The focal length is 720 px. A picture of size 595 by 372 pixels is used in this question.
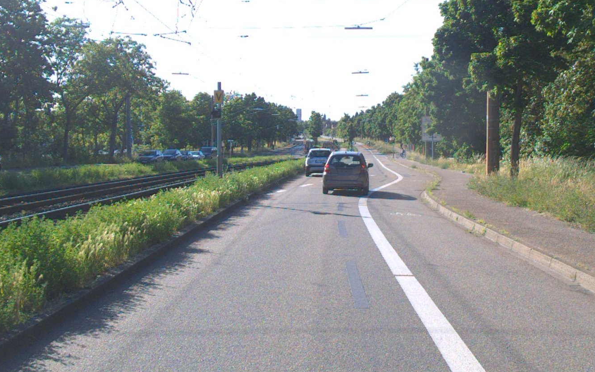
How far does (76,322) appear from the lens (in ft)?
21.5

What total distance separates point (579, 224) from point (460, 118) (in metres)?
42.8

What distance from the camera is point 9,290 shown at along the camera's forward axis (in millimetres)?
6126

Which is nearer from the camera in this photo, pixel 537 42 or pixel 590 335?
pixel 590 335

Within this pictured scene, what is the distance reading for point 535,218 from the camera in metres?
15.5

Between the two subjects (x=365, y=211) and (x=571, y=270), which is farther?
(x=365, y=211)

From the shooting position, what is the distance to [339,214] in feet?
59.1

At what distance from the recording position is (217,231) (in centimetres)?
1430

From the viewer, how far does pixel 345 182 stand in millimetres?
25358

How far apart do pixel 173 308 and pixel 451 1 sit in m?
19.4

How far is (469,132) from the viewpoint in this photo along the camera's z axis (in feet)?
181

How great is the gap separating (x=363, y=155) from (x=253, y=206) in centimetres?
741

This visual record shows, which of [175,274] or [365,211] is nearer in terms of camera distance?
[175,274]

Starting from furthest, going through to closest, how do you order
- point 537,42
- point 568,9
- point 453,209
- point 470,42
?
point 470,42, point 537,42, point 453,209, point 568,9

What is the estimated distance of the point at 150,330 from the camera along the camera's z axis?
21.2ft

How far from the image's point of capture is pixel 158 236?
11.0m

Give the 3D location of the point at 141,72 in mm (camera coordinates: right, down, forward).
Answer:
(-16572, -11565, 77885)

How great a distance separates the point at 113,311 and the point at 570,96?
24515 mm

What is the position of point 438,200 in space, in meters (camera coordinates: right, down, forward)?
(4.36, 0.42, 22.15)

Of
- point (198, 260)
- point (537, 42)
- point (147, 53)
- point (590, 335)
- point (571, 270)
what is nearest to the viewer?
point (590, 335)

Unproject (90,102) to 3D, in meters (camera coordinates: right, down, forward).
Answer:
(-21.20, -8.20, 75.37)

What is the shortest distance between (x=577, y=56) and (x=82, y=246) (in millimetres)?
21613

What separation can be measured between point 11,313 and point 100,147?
72.1 metres
